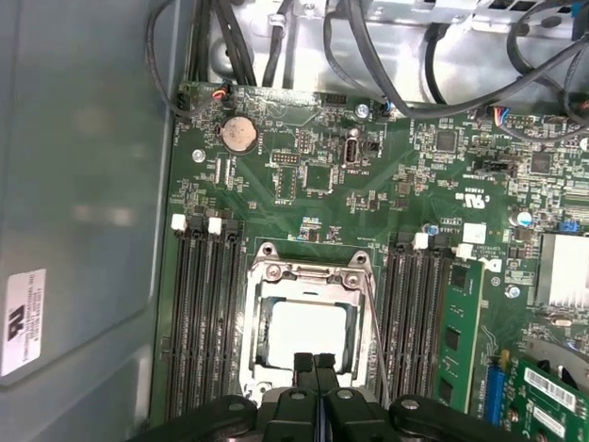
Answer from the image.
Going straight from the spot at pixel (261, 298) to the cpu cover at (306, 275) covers 3 centimeters.
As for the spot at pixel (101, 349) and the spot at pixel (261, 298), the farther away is the spot at pixel (261, 298).
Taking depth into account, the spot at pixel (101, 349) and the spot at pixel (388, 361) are 16 centimeters apart.
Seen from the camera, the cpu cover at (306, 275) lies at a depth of 22 centimeters.
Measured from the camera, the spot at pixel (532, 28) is 24 centimeters away.
